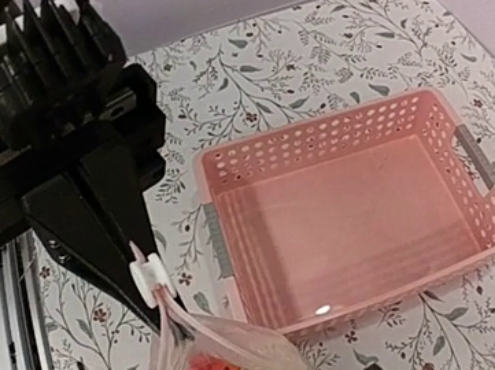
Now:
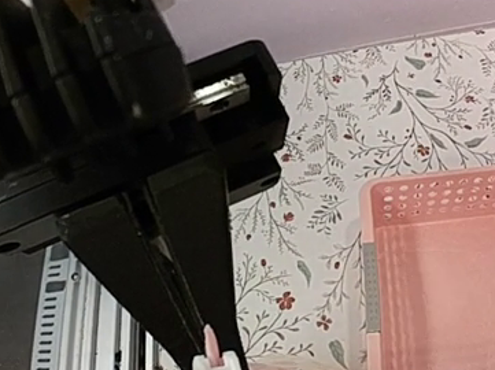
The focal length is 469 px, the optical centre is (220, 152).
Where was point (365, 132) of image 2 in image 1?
[197, 110]
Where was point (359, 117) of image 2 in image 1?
[191, 98]
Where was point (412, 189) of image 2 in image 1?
[240, 152]
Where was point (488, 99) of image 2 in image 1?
[308, 64]
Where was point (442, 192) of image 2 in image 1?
[268, 150]
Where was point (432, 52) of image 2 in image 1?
[253, 32]
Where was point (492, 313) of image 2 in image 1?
[335, 244]
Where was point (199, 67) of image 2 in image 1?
moved
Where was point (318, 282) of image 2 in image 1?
[174, 246]
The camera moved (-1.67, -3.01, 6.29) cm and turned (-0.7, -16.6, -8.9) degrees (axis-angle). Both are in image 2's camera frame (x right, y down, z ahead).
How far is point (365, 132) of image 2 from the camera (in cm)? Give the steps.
Match in image 1: (197, 110)
Lens distortion: too large to triangulate
Depth ≈ 55.3 cm
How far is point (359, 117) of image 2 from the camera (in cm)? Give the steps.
Match in image 1: (191, 98)
Lens distortion: too large to triangulate
Depth ≈ 56.9 cm
